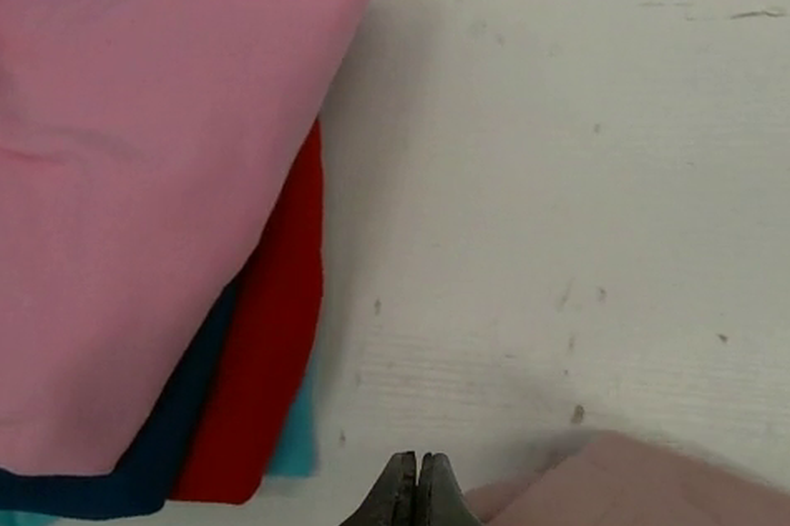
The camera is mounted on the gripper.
Is the fabric @ (279, 296) to the right of the robot's fingers?
No
Would the gripper be moving away from the cloth @ (631, 523) if it shifted to the right?
No
In the camera image, is the fabric @ (279, 296) up or down from the cloth @ (631, 523)?
Up
